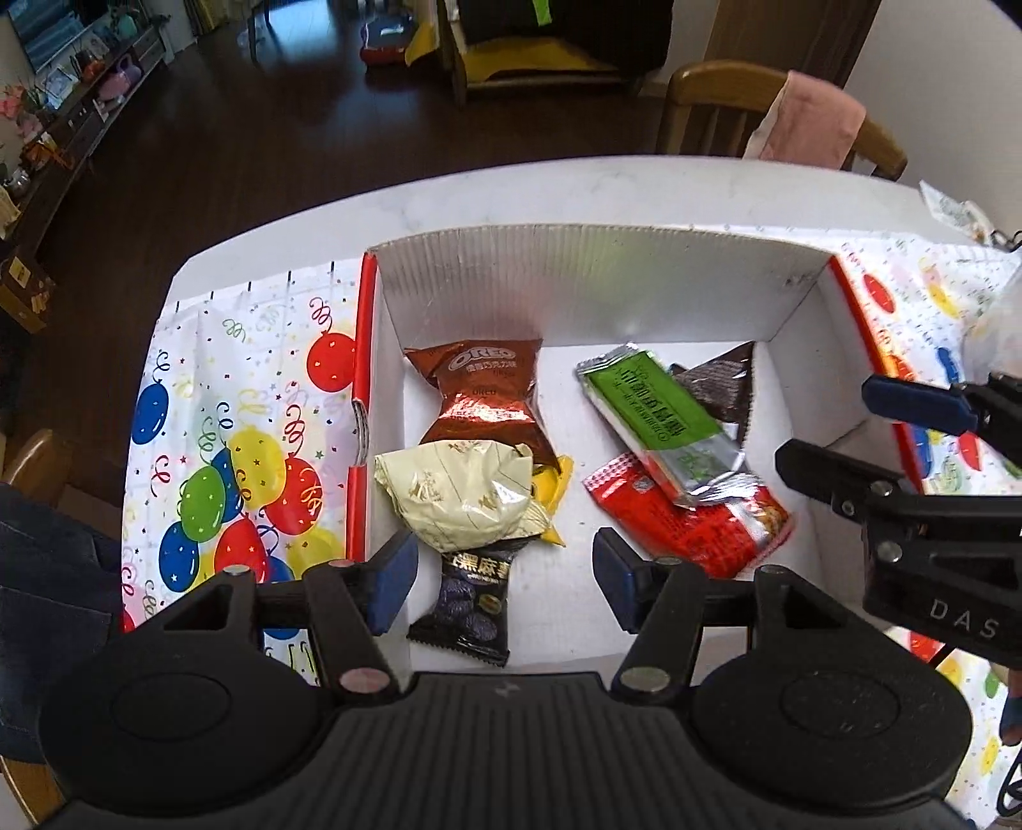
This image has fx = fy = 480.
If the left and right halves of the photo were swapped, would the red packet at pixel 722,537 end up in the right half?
no

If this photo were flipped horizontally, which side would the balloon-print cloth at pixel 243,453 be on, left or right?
right

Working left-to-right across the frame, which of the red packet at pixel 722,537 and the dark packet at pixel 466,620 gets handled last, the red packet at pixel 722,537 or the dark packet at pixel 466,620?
the red packet

